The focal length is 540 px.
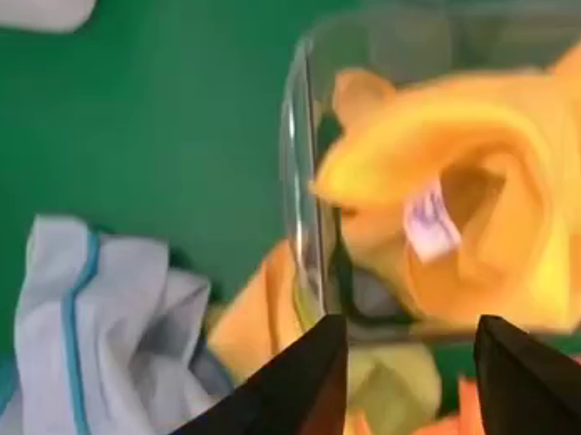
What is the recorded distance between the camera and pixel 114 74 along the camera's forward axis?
0.38 meters

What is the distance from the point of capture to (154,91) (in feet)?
1.23

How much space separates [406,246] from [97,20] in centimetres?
28.0

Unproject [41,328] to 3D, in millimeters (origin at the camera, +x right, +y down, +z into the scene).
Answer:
(-134, 61, 303)

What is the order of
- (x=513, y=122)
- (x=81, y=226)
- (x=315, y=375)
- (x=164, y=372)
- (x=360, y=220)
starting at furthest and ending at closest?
(x=81, y=226) → (x=164, y=372) → (x=360, y=220) → (x=513, y=122) → (x=315, y=375)

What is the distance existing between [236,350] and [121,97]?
0.19m

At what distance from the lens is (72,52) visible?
38.6cm

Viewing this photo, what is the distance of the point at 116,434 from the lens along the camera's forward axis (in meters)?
0.27

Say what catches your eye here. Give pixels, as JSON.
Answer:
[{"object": "clear plastic tub", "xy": [308, 191]}]

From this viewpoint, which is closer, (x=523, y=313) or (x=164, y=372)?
(x=523, y=313)

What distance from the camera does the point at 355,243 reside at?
0.25 meters

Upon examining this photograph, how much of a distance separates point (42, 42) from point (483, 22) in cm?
29.1

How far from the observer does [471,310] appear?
22.1cm

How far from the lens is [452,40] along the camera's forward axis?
0.28m

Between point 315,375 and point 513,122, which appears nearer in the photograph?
point 315,375

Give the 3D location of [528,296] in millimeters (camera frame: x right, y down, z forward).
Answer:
(98, 33, 213)

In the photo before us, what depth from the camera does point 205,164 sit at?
360 mm

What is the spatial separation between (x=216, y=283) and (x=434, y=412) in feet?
0.50
